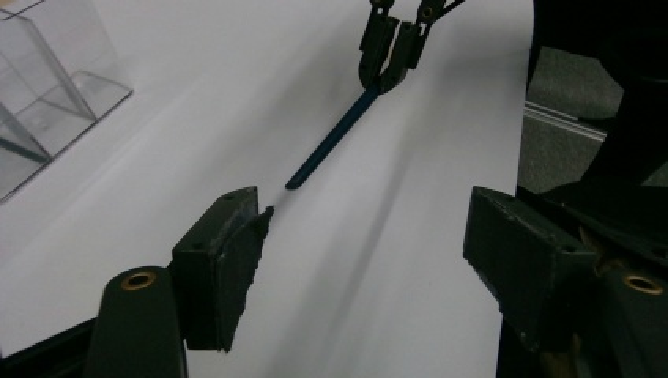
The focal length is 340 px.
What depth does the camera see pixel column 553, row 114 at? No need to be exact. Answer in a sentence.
In this image, the depth of pixel column 553, row 114 is roughly 1283 mm.

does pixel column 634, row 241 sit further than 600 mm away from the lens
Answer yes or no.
No

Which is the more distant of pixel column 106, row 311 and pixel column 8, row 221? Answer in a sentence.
Checking pixel column 106, row 311 against pixel column 8, row 221, the farther from the camera turns out to be pixel column 8, row 221.

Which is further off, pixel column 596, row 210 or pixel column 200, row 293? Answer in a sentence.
Of pixel column 596, row 210 and pixel column 200, row 293, the camera is farther from pixel column 596, row 210.

